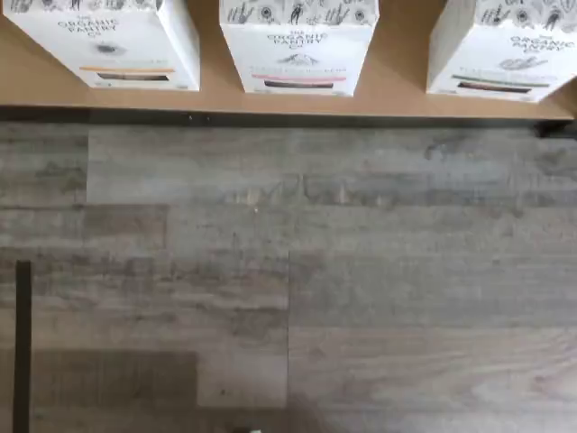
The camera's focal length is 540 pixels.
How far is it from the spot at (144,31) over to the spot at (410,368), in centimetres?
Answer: 46
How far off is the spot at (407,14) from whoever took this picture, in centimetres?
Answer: 60
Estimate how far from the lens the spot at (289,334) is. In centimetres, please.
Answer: 64
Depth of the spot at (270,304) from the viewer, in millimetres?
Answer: 648
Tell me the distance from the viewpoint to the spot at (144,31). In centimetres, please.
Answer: 45
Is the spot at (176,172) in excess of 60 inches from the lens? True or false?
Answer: false
